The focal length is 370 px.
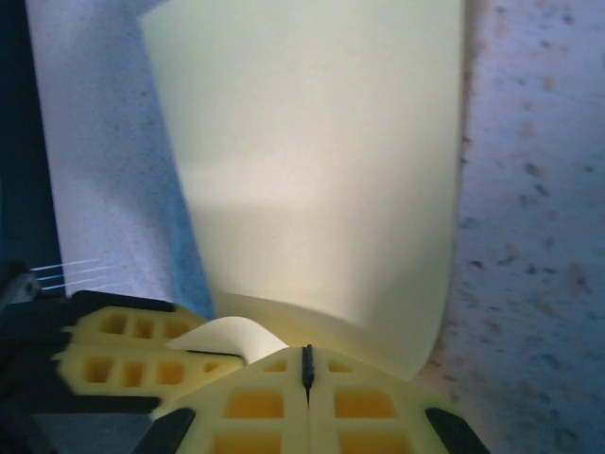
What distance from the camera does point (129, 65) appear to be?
0.215 m

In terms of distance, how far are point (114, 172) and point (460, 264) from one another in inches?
10.43

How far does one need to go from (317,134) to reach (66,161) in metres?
0.437

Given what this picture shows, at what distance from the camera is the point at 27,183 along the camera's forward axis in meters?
0.565

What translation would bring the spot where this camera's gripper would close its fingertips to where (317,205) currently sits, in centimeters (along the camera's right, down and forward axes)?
(0.2, -4.2, 1.0)

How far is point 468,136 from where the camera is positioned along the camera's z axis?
0.233ft

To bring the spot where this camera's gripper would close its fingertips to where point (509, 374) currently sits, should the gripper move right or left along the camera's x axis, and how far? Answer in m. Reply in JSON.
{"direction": "right", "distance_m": 0.038}

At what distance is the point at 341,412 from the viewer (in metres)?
0.071

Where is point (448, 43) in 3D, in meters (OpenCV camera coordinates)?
(0.028, -0.036, 0.071)

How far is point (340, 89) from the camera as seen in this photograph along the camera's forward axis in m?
0.091

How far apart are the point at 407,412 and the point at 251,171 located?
81 millimetres

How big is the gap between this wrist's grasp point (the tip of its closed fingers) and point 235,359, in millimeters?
57

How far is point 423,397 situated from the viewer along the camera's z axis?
0.215 feet

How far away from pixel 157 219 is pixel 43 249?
20.28 inches

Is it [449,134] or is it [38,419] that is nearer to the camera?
[449,134]

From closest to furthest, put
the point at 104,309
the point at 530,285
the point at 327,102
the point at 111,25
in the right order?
1. the point at 530,285
2. the point at 327,102
3. the point at 104,309
4. the point at 111,25

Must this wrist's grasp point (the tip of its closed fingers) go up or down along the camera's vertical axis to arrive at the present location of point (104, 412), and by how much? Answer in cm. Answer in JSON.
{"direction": "down", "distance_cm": 2.0}

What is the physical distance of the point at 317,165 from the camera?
0.329 feet

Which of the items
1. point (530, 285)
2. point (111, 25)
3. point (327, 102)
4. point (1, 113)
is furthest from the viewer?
point (1, 113)

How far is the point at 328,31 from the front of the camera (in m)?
0.090

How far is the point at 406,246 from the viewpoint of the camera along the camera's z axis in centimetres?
8.4

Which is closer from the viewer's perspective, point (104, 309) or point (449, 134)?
point (449, 134)

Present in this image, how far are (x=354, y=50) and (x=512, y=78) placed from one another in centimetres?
3.7

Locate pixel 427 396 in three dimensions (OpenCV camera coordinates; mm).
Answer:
(22, 30, 66)

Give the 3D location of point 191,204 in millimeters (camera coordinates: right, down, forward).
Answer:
(-43, -10, 142)

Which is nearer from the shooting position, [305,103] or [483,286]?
[483,286]

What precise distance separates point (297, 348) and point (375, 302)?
23 millimetres
